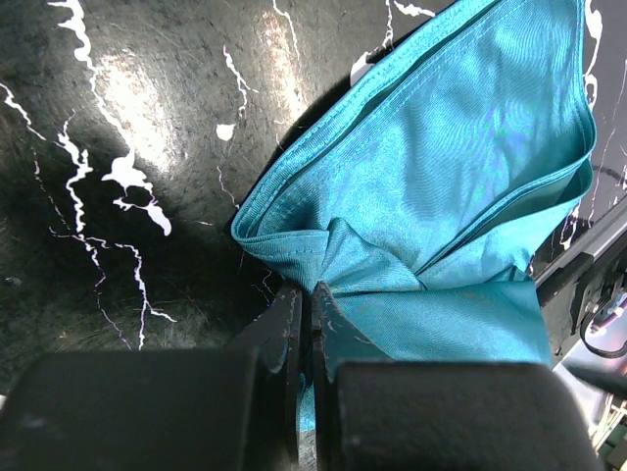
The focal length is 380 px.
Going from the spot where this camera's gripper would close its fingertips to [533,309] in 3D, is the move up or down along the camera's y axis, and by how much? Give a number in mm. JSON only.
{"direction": "down", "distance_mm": 24}

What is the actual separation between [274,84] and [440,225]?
116 mm

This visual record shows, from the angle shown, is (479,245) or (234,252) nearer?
(234,252)

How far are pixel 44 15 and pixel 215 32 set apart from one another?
0.039 m

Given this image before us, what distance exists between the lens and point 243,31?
109 mm

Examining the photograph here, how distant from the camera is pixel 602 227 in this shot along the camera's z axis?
357 mm

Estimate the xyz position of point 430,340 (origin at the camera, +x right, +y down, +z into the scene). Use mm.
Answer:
(55, 48, 181)

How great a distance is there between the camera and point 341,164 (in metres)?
0.146

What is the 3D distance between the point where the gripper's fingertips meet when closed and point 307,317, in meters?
0.016

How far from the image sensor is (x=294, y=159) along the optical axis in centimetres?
13.2

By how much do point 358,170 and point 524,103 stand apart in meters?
0.120

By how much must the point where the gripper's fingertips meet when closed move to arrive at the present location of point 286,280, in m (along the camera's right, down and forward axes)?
(-0.009, -0.004, -0.006)

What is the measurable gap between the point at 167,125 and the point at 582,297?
0.398 metres

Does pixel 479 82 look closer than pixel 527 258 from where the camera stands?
Yes

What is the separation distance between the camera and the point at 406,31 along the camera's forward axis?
0.143 metres

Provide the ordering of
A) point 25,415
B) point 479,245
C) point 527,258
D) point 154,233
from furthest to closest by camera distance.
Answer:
1. point 527,258
2. point 479,245
3. point 154,233
4. point 25,415

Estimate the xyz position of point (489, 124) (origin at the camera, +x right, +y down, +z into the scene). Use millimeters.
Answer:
(89, -59, 194)

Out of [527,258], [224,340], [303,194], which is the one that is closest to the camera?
[224,340]

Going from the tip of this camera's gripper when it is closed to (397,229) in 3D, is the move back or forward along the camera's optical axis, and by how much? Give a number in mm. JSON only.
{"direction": "forward", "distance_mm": 29}

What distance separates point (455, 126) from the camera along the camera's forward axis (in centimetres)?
17.9

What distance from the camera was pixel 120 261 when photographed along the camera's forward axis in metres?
0.112

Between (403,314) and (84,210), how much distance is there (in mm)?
133

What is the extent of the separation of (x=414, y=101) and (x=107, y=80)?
11.4cm

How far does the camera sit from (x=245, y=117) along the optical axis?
0.118 m

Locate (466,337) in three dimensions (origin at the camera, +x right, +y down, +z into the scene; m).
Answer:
(0.077, 0.049, 0.192)

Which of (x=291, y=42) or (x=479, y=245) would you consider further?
(x=479, y=245)

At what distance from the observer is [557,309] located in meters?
0.346
